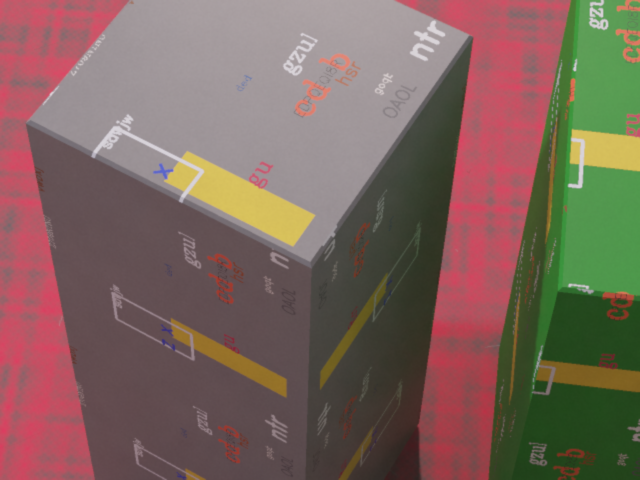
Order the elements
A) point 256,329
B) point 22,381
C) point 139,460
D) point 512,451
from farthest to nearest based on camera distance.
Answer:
point 22,381, point 139,460, point 512,451, point 256,329

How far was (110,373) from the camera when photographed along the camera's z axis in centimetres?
47.1

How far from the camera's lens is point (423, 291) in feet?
1.580

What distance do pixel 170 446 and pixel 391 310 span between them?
75 millimetres

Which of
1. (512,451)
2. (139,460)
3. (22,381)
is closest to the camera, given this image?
(512,451)

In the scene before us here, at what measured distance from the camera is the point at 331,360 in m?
0.424

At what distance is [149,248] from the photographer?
405 mm

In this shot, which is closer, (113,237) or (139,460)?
(113,237)

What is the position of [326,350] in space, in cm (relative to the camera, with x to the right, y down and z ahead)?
(0.1, 2.5, 41.6)

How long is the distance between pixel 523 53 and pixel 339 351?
0.807 feet

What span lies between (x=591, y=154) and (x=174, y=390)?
0.418 feet

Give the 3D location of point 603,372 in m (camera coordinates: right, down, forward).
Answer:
(0.062, 0.029, 0.401)

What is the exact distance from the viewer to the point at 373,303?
17.18 inches

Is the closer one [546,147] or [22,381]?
[546,147]

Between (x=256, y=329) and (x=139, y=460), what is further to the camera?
(x=139, y=460)

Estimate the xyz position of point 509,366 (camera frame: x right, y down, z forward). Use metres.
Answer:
(0.053, 0.035, 0.512)

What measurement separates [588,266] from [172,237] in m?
0.089

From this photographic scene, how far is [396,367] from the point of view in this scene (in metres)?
0.495

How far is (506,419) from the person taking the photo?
1.634 ft

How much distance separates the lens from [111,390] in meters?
0.480

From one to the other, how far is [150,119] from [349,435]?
125 millimetres

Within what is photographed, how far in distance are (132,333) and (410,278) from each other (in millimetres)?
71

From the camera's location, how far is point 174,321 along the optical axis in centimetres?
42.7
